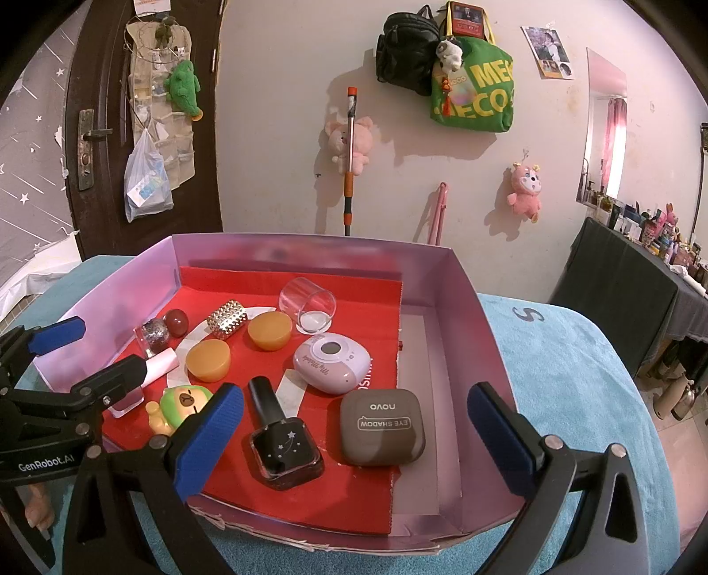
> Is it the brown eye shadow case at (382, 426) or the shallow pink box that's closer to the camera?
[A] the brown eye shadow case
[B] the shallow pink box
A
> How wide do my fingers need to spread to hold the pink oval case at (332, 362)?
[A] 10.5 cm
[B] 5.1 cm
B
> How far from the camera would you say the black nail polish bottle is?
[A] 7.5 cm
[B] 13.0 cm
B
> How do the green toy and the teal blanket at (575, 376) compare, which is closer to the camera?
[A] the green toy
[B] the teal blanket
A
> Estimate depth: the pink oval case at (332, 362).
[A] 17.3 cm
[B] 30.6 cm
[C] 9.7 cm
A
